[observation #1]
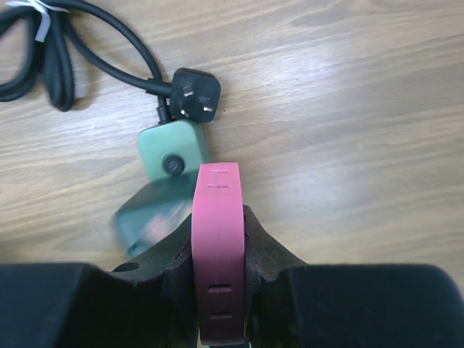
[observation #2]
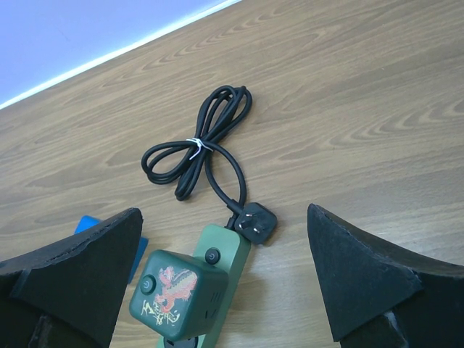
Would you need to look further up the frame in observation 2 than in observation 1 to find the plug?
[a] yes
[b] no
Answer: [b] no
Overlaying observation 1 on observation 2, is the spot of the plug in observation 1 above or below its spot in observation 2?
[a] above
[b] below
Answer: [a] above
